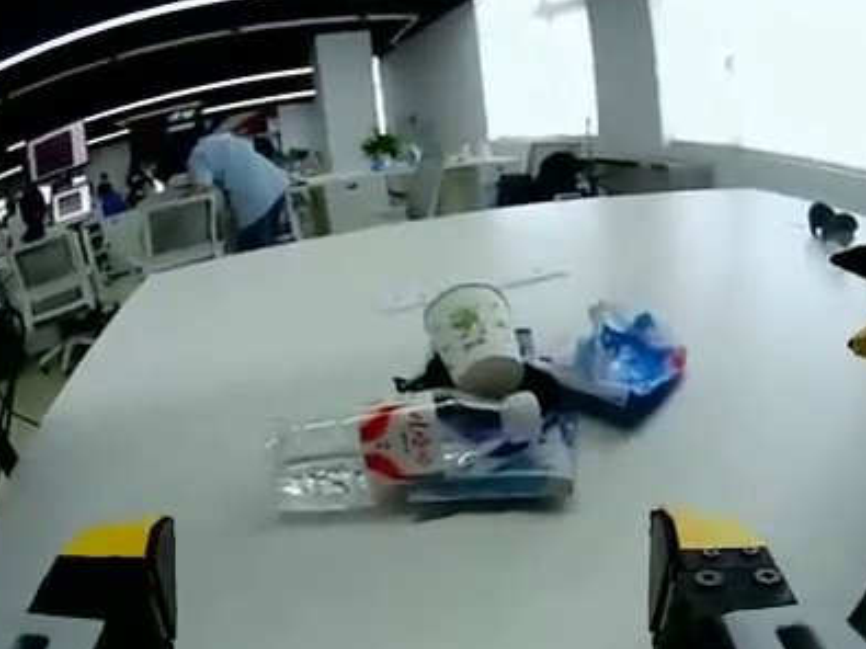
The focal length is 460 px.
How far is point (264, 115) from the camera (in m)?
5.558
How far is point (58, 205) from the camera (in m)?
2.687
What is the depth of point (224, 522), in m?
0.275
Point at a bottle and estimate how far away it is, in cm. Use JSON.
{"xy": [340, 463], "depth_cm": 31.3}
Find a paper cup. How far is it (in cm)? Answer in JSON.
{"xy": [468, 321], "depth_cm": 35.4}
